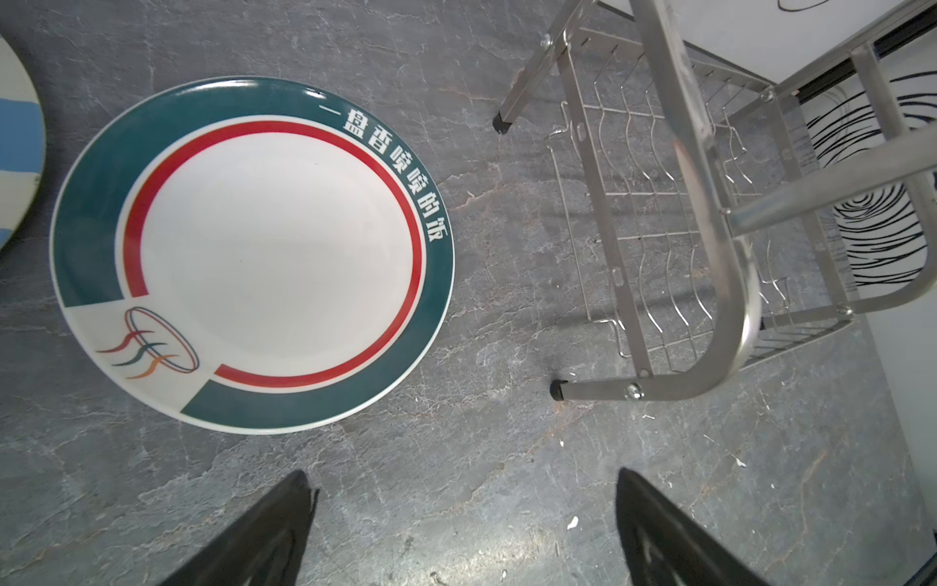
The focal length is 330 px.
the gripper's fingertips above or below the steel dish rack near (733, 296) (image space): below
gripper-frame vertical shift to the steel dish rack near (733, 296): 1.0 inches up
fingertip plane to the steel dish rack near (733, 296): 2.5 inches
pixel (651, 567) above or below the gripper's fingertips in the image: below
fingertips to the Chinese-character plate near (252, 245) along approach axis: 5.2 inches
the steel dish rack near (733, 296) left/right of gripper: right
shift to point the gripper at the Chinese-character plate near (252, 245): 5.1 inches to the left and 1.0 inches up
